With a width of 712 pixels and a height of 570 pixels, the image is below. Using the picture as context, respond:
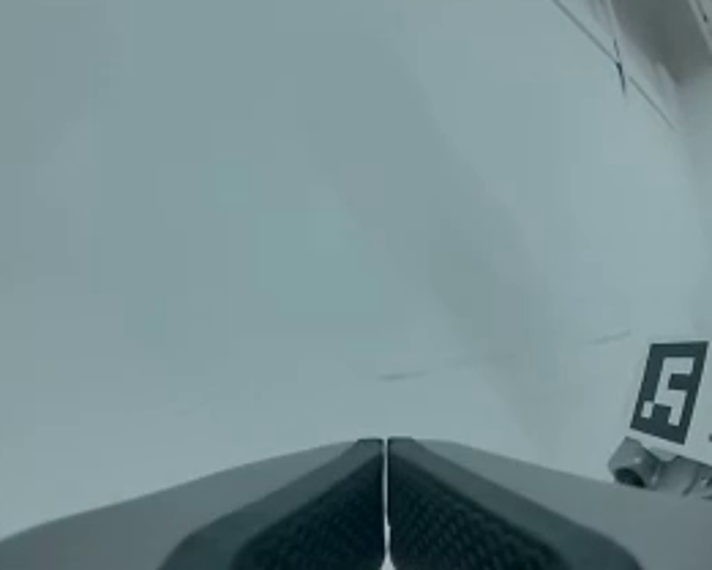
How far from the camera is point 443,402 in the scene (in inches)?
25.82

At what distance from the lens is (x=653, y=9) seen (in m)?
1.955

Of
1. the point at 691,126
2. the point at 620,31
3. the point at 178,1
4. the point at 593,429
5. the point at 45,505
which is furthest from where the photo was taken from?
the point at 691,126

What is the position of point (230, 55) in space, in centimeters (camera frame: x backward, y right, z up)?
(-48.0, -16.8, 29.6)

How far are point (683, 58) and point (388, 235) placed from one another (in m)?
2.846

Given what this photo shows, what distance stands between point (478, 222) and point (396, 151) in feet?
0.715

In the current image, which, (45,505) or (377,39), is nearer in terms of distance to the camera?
(45,505)

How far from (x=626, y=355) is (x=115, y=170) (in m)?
1.355

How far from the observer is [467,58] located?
76.2cm

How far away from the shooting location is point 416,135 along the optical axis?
26.03 inches

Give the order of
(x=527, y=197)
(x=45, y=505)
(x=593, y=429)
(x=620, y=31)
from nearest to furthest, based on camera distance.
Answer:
(x=45, y=505) < (x=527, y=197) < (x=593, y=429) < (x=620, y=31)

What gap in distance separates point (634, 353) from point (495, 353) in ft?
2.533

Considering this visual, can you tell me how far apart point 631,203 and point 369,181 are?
1.157 metres

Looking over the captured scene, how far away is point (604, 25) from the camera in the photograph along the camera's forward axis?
1.352 metres

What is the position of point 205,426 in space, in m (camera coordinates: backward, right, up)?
(-0.450, -0.171, -0.163)

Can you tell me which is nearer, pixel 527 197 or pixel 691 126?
pixel 527 197

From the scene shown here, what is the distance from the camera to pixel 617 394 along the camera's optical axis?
1.071 metres

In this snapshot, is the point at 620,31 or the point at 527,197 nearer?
the point at 527,197

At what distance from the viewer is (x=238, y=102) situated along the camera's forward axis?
488mm

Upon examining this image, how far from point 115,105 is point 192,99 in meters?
0.091

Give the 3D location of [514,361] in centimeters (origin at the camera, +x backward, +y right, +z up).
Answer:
(-77.4, 31.0, -15.4)

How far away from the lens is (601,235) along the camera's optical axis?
3.501ft

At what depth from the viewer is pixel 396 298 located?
61.7 cm
